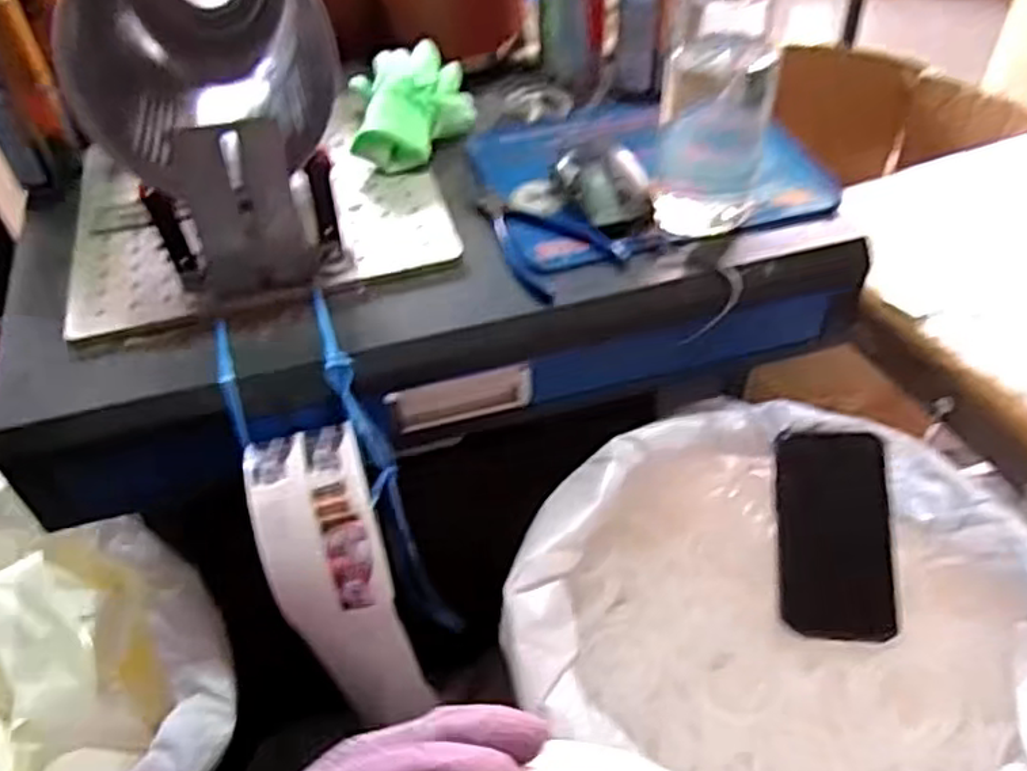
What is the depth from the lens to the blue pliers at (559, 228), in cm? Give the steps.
Edge pixels: (491, 195), (549, 305)
Real span across the view ≈ 9.6 cm
Span in the image = √((549 - 491)² + (305 - 195)²) = 124 px
Focal length ≈ 810 px
Distance from the camera = focal length · real span / span in the image = 810 · 9.6 / 124 = 62.7 cm
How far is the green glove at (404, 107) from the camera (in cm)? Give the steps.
Edge pixels: (421, 39), (421, 167)
Real span across the view ≈ 11.1 cm
Span in the image = 167 - 39 = 128 px
Distance from the camera = focal length · real span / span in the image = 810 · 11.1 / 128 = 70.2 cm
